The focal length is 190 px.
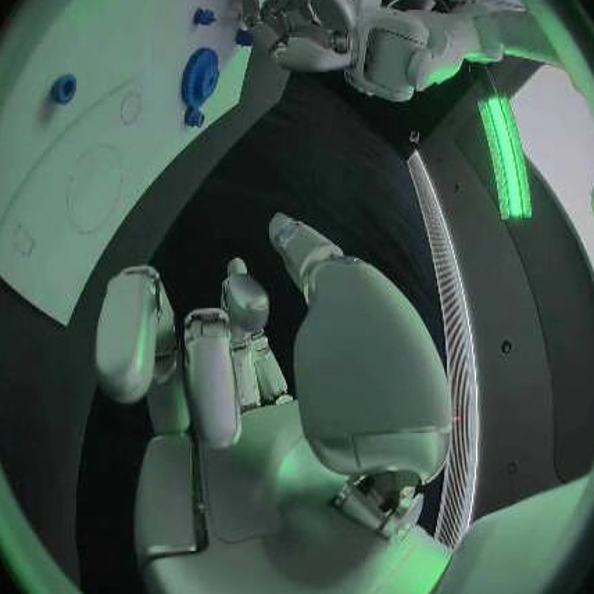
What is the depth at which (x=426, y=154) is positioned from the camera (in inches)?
76.24

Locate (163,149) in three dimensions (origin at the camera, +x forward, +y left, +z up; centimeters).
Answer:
(15.8, 15.7, 13.8)

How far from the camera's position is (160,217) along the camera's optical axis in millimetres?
231

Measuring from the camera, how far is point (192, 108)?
0.516ft

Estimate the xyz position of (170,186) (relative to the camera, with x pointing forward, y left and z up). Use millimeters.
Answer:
(223, 191, 133)

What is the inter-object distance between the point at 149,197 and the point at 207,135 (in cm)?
14.2

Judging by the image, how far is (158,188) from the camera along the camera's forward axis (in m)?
0.198

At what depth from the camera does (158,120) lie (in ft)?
0.411

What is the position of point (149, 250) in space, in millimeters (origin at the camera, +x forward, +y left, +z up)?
(231, 229, 57)

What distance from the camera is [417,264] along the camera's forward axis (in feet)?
4.614

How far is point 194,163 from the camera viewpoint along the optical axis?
0.860 ft

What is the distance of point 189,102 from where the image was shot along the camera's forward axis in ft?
0.476

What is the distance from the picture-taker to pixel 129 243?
0.178m
